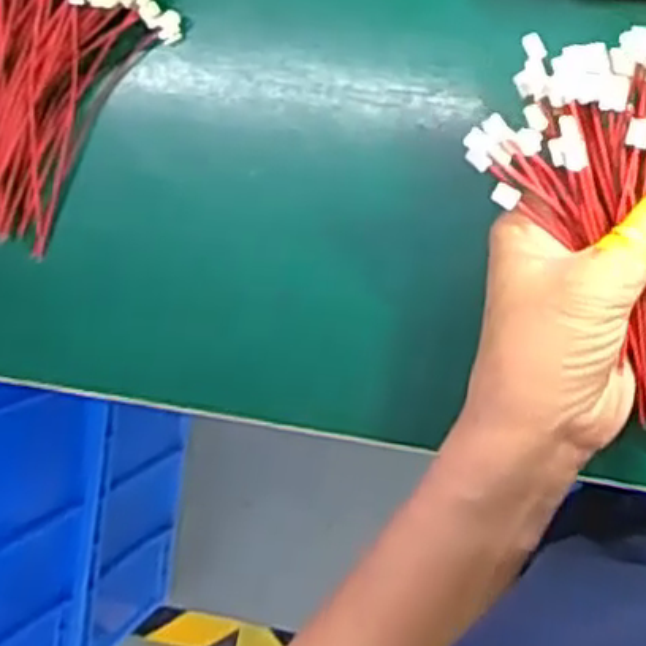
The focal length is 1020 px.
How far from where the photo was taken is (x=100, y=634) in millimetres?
1215

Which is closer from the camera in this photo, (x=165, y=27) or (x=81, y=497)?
(x=165, y=27)

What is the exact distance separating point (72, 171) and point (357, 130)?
134mm

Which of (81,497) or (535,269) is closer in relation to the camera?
(535,269)

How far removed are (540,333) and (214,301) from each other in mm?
174

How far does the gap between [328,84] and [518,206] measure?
0.119 meters

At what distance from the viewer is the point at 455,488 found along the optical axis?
356mm

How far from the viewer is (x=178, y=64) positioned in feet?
1.473

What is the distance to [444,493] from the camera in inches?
14.22

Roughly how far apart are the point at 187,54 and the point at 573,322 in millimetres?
222

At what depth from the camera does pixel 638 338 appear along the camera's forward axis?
356 millimetres

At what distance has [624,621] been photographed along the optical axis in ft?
1.040

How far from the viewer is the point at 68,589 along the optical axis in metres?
1.069

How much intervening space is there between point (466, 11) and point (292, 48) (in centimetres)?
7.7

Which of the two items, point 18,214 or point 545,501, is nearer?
point 545,501

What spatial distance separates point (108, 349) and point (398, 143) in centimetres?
16.3

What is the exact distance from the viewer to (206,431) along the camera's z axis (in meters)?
1.339

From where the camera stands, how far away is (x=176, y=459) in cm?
126.5

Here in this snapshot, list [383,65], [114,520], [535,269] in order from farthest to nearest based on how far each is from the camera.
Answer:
[114,520] → [383,65] → [535,269]

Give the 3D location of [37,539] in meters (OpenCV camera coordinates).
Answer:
(-0.262, 0.196, 1.015)

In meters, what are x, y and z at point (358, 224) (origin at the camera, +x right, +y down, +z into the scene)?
(0.015, -0.042, 0.427)

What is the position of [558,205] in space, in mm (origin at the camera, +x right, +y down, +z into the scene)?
(81, -41, 344)

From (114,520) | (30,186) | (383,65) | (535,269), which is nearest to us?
(535,269)
